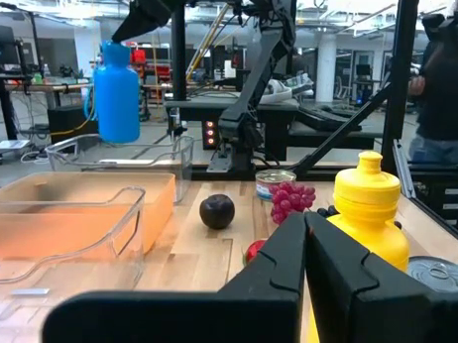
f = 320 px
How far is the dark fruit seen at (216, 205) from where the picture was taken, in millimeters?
523 millimeters
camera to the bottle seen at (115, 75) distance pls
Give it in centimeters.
57.6 centimeters
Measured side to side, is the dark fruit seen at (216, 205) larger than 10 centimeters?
No
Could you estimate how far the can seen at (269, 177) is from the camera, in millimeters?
673 millimeters
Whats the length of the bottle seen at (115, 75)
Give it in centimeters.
18.0 centimeters
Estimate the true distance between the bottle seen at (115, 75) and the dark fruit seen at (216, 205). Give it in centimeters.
30.3 centimeters
